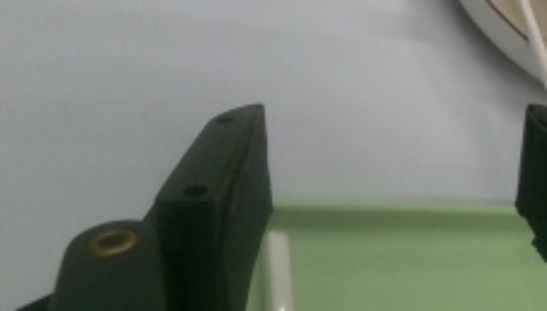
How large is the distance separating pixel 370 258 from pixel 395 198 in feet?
0.103

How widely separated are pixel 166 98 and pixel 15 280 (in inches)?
2.84

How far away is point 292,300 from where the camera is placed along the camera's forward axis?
0.159 metres

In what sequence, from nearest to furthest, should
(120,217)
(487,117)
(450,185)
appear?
(120,217) → (450,185) → (487,117)

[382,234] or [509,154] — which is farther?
[509,154]

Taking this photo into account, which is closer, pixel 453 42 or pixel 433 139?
pixel 433 139

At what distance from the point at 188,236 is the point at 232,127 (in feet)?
0.085

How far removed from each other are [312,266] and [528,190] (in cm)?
8.8

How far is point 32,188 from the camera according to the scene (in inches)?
6.29

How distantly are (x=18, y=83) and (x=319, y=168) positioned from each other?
10.2cm

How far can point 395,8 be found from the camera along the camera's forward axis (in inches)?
9.95

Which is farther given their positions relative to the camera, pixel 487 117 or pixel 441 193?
pixel 487 117

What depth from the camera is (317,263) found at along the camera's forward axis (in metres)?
0.168

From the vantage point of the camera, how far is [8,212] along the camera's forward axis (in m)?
0.155

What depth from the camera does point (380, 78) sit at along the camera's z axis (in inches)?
8.89

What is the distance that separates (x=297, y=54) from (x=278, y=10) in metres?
0.024

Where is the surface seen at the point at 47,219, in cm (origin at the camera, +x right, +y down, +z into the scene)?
(-6.1, 1.7, 15.6)

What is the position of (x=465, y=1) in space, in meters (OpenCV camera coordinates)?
(0.093, -0.074, 0.241)

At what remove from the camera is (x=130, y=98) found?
184 mm

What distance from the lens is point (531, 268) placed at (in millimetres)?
193

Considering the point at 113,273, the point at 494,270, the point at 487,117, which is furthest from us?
the point at 487,117

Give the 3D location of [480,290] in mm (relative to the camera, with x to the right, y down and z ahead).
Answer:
(73, 48, 182)

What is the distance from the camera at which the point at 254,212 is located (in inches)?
3.56
